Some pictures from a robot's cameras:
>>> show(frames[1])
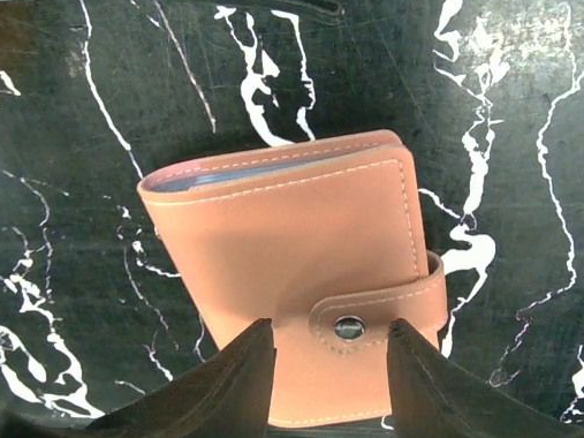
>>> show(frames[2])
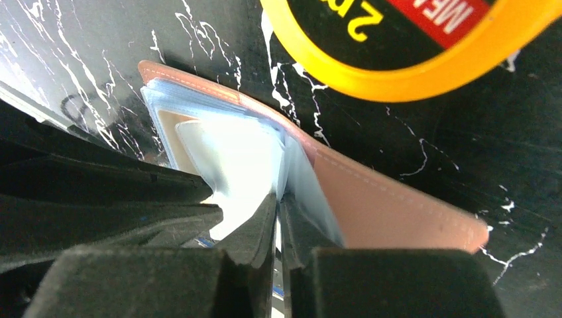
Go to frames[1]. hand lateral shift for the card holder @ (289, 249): 1.0 centimeters to the left
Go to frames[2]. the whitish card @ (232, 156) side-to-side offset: 2.2 centimeters to the left
